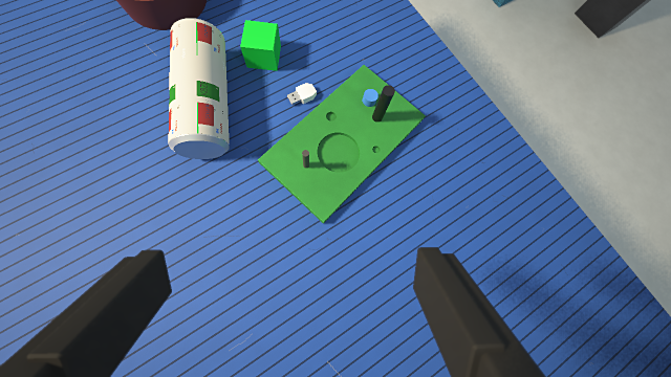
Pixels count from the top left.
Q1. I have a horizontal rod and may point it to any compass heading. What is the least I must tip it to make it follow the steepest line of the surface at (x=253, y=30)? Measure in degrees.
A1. approximately 0°

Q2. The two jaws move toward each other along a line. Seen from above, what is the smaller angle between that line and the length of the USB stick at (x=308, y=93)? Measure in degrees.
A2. approximately 29°

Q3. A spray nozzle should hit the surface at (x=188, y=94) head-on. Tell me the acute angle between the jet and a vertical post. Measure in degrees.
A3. approximately 2°

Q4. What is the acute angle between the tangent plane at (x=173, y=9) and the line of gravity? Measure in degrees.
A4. approximately 3°

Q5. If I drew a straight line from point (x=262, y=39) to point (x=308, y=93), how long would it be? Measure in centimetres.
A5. approximately 7 cm

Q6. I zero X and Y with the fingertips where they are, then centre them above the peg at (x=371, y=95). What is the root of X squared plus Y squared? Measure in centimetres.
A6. approximately 19 cm

